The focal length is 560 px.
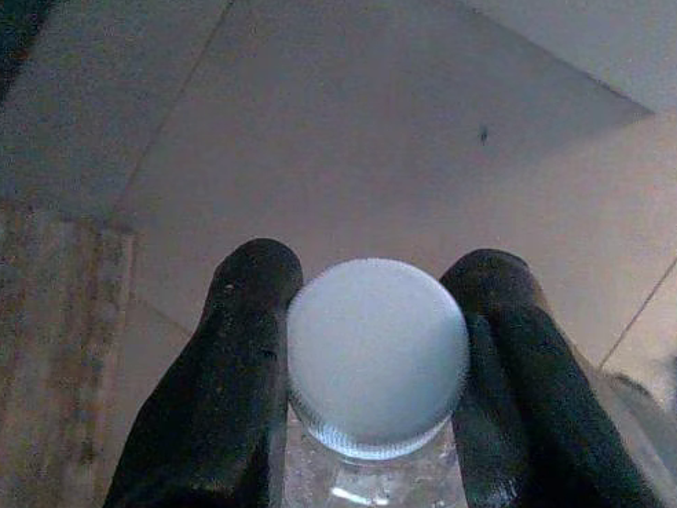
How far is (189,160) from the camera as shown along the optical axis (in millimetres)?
706

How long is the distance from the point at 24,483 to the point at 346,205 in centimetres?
51.7

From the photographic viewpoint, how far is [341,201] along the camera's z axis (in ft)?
2.207

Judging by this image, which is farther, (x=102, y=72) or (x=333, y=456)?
(x=102, y=72)

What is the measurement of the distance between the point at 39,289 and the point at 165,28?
353 mm

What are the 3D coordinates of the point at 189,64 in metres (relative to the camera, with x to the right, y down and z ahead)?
(-0.181, -0.230, 0.680)

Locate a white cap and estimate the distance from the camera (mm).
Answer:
(373, 354), 82 mm

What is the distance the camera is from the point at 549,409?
63 mm

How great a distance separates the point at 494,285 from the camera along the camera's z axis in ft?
0.288

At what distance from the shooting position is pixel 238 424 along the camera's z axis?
0.196 feet

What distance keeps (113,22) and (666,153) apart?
0.664 metres

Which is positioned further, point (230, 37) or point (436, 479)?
point (230, 37)

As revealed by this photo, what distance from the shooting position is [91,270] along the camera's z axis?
67.2 cm

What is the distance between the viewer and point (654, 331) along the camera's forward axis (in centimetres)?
63.7

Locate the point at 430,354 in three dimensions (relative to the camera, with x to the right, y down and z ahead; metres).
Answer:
(0.013, 0.014, 0.081)

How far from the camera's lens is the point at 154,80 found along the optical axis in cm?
68.4

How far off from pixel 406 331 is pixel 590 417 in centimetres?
2.8

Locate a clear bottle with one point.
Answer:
(370, 489)

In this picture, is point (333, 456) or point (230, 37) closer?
point (333, 456)
